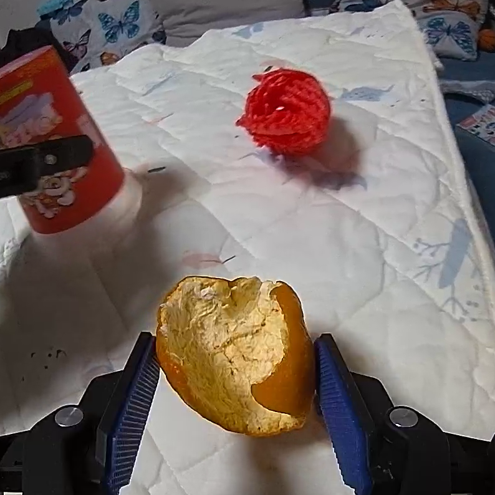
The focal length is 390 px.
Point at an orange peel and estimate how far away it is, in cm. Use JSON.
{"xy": [232, 355], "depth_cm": 10.7}
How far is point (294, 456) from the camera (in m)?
0.13
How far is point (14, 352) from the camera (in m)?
0.20
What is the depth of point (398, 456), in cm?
6.7
